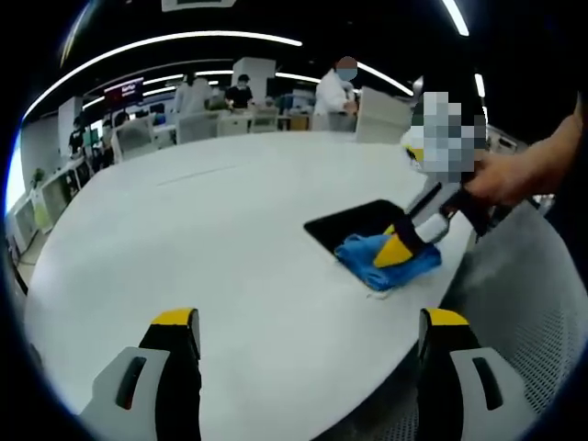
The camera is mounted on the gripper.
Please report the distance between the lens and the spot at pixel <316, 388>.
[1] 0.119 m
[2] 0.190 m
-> 1
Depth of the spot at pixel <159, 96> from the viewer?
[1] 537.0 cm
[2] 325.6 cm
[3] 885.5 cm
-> 2
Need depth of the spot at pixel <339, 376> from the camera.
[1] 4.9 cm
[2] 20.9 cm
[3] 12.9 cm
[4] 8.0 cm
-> 3
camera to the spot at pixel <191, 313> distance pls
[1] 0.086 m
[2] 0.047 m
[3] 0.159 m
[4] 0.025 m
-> 1
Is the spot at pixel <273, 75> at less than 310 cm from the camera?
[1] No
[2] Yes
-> 1
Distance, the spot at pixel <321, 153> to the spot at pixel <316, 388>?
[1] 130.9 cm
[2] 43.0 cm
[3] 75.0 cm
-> 3
